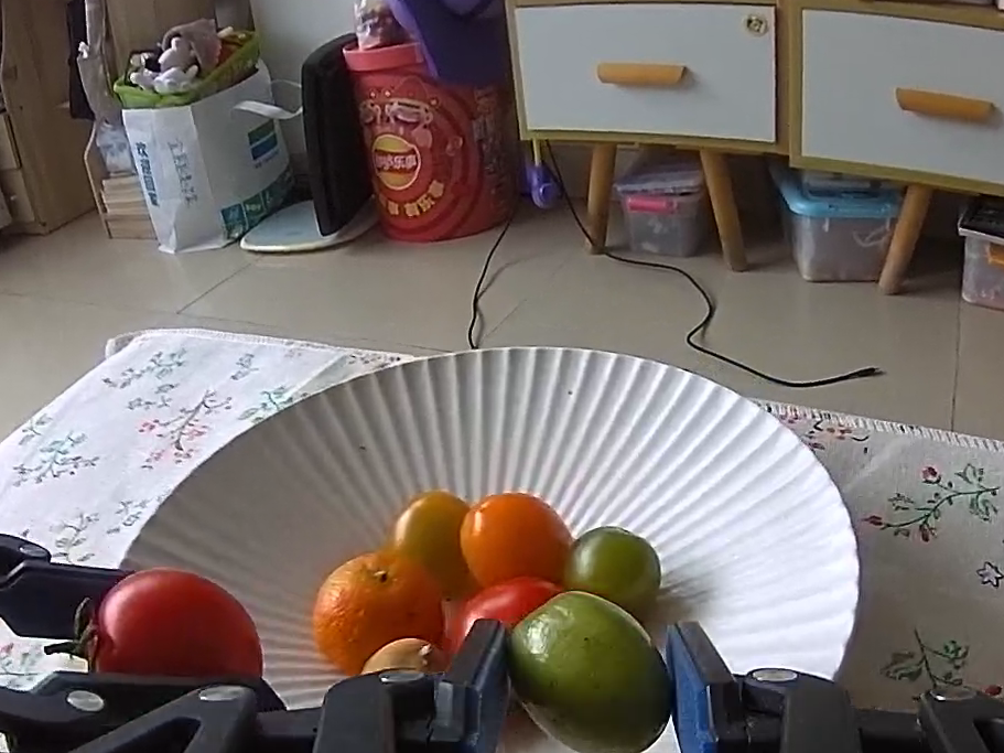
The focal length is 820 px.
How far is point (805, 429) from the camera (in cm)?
30.0
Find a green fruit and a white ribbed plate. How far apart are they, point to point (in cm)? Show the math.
Green fruit: at (591, 673), depth ≈ 12.9 cm
White ribbed plate: at (726, 474), depth ≈ 24.3 cm
Difference in the image plane ≈ 5.0 cm
Depth difference = 24.3 - 12.9 = 11.4 cm
Distance = sqrt(difference in the image plane^2 + depth difference^2) = sqrt(5.0^2 + 11.4^2) = 12.4 cm
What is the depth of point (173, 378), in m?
0.39
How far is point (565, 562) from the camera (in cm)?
21.7
